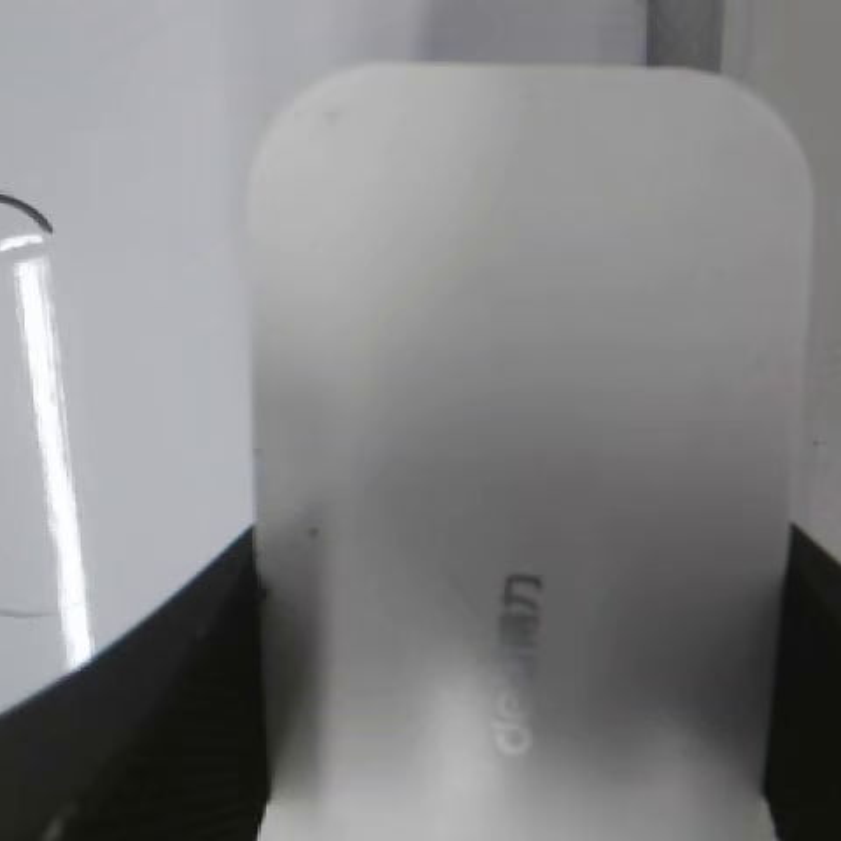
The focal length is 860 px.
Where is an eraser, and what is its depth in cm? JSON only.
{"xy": [519, 384], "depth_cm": 9.5}
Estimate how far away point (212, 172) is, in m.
0.172
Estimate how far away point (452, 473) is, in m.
0.097
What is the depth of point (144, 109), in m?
0.170
